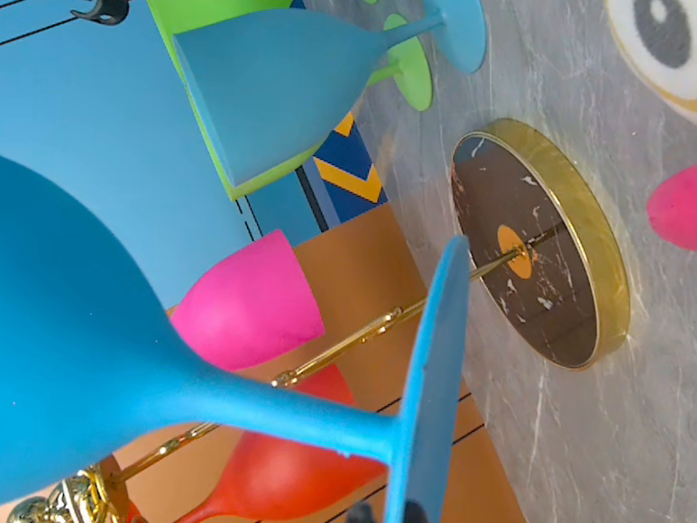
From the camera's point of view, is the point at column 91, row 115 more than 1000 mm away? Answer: no
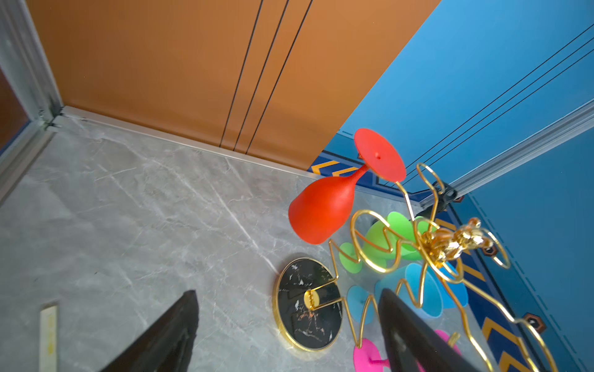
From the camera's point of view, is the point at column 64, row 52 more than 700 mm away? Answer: no
